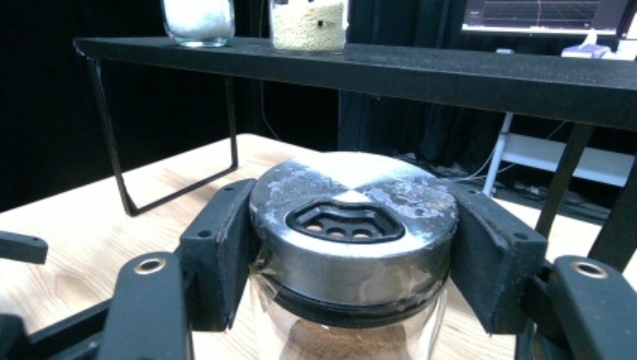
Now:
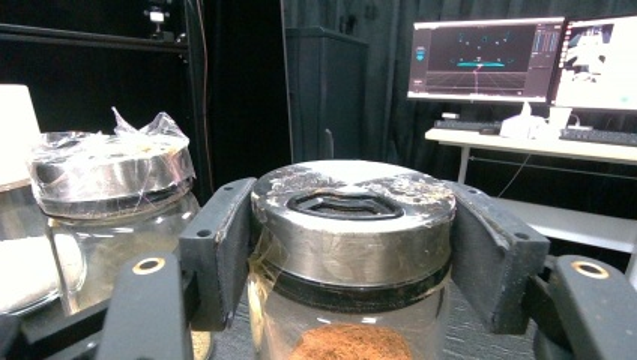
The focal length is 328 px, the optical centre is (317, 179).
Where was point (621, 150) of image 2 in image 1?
out of view
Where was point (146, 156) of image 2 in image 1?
out of view
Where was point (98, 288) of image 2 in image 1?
out of view
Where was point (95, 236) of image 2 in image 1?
out of view
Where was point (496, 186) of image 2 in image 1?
[543, 132]
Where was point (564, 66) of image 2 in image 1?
out of view
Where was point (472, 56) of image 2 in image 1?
out of view
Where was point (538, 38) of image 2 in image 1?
out of view
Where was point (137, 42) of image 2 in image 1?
out of view
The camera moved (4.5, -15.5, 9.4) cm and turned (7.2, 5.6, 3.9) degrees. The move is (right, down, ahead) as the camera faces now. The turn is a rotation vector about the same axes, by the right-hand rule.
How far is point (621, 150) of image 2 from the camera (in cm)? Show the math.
Match in image 1: out of view, so can't triangulate
Depth by eye: about 107.2 cm
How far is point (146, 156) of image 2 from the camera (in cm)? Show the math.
Match in image 1: out of view, so can't triangulate
Depth by eye: about 11.7 cm
